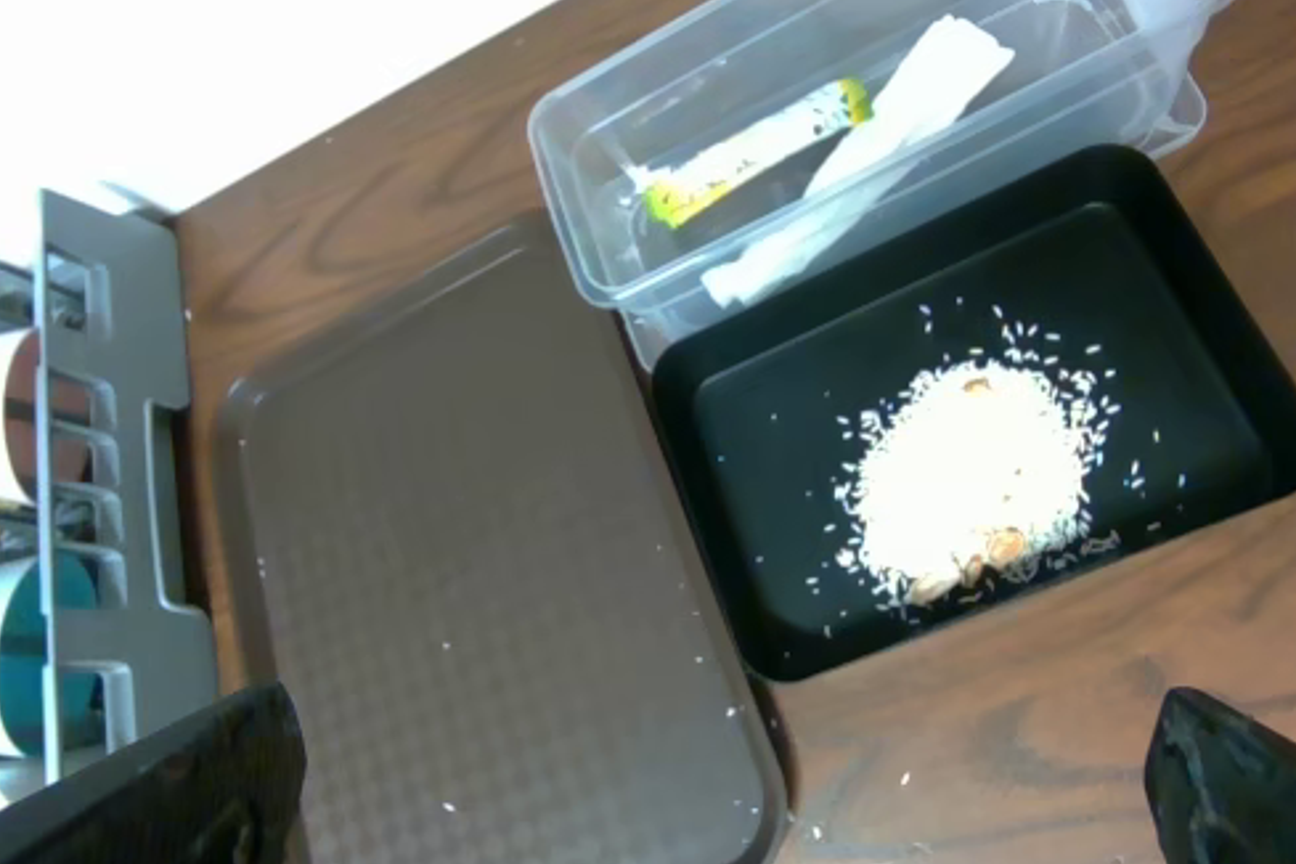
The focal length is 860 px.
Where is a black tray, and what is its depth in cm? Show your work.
Position in the image: (1072, 250)
Endpoints: (691, 514), (1239, 301)
Size in the image = sqrt((1239 - 691)^2 + (514 - 301)^2) = 588 px
True size: about 28.2 cm
Distance from the camera = focal length * true size / size in the image = 860 * 28.2 / 588 = 41.2 cm
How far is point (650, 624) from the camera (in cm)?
46.5
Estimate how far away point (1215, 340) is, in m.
0.41
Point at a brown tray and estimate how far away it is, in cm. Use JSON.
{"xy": [483, 624], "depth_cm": 49.8}
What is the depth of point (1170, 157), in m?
0.44
